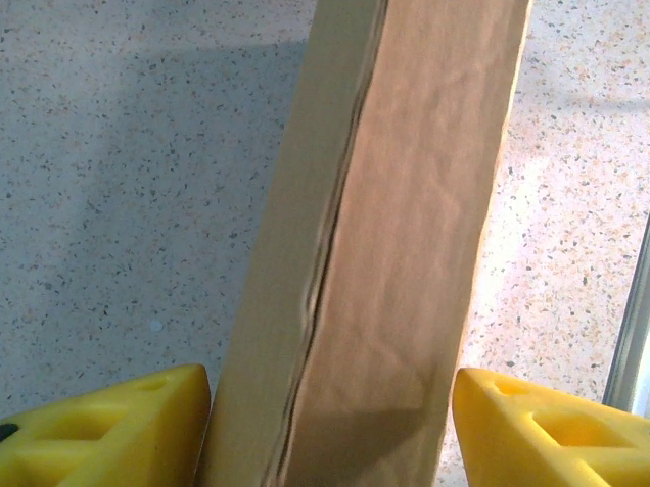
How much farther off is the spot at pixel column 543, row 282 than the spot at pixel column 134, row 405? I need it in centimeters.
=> The gap is 18.3cm.
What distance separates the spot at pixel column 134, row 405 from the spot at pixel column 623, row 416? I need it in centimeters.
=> roughly 8.6cm
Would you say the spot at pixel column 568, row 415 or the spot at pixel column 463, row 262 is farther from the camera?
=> Probably the spot at pixel column 463, row 262.
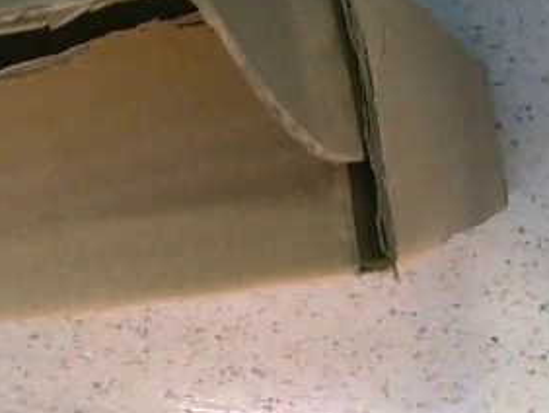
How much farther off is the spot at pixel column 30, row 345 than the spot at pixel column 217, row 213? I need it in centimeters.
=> The gap is 22.8cm.
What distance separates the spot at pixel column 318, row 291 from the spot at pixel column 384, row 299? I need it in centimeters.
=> roughly 2.6cm
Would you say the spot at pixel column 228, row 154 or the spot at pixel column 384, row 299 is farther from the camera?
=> Probably the spot at pixel column 384, row 299.
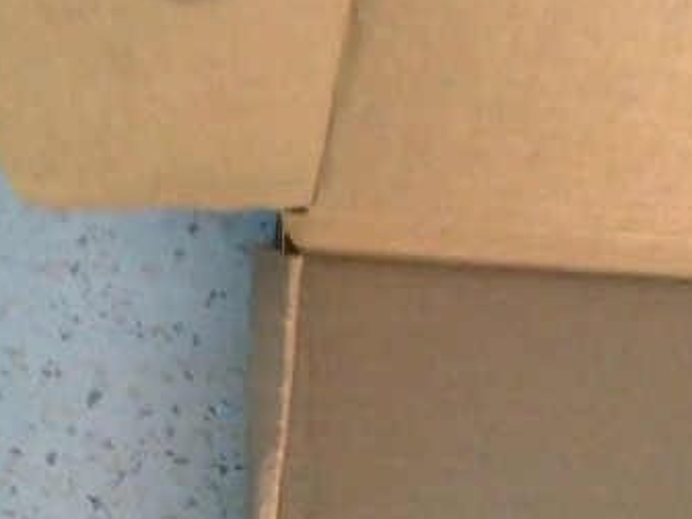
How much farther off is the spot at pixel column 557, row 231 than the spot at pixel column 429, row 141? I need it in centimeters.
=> The gap is 3.3cm.
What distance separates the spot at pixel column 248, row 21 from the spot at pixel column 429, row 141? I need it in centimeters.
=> roughly 4.2cm
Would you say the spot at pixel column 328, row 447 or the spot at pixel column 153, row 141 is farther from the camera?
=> Probably the spot at pixel column 328, row 447.
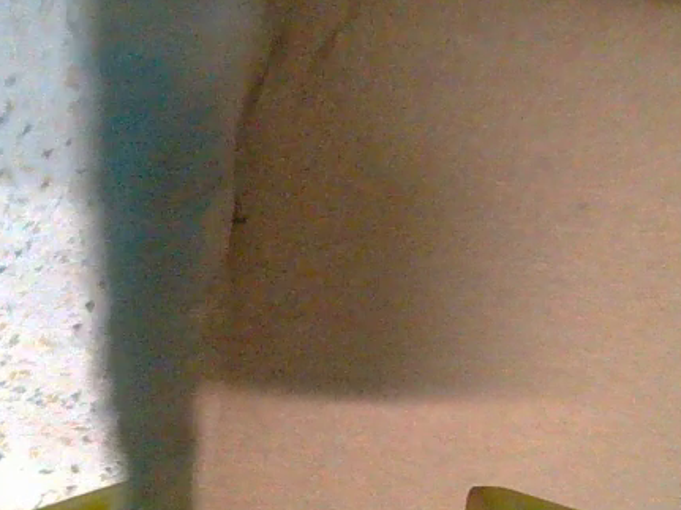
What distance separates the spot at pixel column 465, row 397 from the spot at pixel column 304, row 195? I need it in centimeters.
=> roughly 7.6cm
